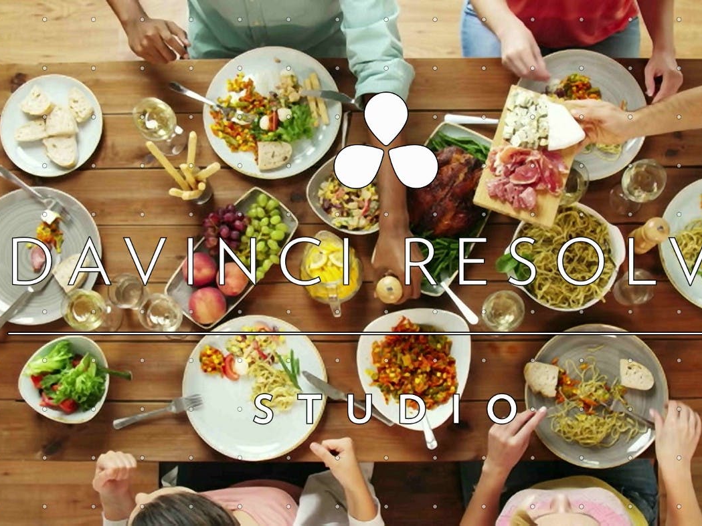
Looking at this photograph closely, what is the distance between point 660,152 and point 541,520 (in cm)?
79

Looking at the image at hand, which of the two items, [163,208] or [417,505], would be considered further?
[417,505]

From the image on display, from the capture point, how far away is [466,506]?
1.51 meters

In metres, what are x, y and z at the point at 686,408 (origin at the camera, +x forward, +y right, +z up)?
(1.24, 0.67, -0.29)

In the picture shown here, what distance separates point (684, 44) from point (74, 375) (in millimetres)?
2092

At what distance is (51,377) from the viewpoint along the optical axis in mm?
1302

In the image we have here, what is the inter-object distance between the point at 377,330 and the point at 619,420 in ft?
1.69

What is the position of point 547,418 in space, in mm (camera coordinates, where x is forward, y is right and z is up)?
(1261, 394, -313)

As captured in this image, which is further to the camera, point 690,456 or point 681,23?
point 681,23

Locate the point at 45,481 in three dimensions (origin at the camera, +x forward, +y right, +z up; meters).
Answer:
(2.03, -0.94, -0.68)

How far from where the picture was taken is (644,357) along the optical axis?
1259 mm

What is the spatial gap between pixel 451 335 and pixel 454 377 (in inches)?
3.3

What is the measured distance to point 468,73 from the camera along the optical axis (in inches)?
53.8

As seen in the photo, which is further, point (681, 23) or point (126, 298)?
point (681, 23)

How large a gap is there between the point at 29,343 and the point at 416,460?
840 millimetres

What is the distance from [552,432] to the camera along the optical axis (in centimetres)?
126

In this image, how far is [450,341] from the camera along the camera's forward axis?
1274 mm

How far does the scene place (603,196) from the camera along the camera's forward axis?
51.7 inches

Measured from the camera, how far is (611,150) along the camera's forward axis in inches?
50.8

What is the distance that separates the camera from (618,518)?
4.27 ft

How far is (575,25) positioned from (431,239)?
26.8 inches
